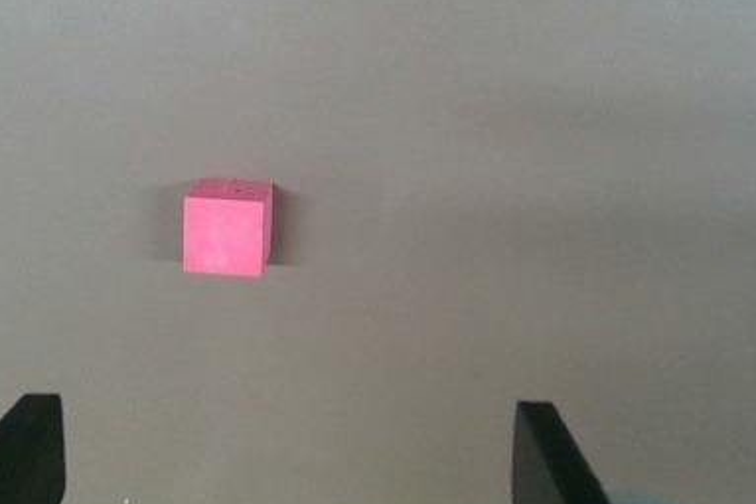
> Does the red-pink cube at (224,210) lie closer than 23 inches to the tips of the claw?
yes
